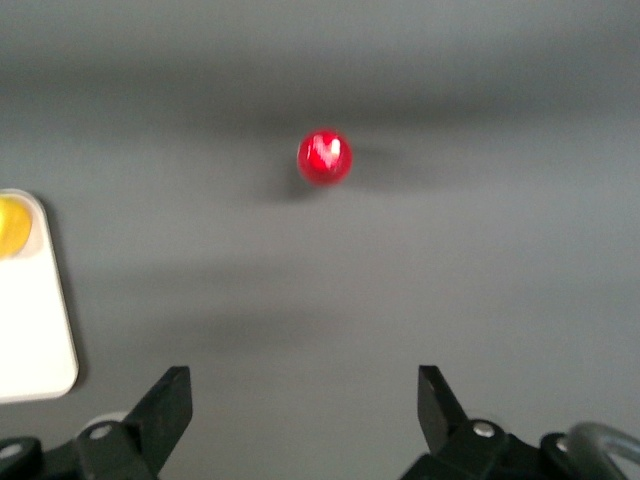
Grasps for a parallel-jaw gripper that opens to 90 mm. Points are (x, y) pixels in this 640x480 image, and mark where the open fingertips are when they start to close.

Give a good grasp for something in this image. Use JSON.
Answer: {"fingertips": [[288, 161], [358, 158]]}

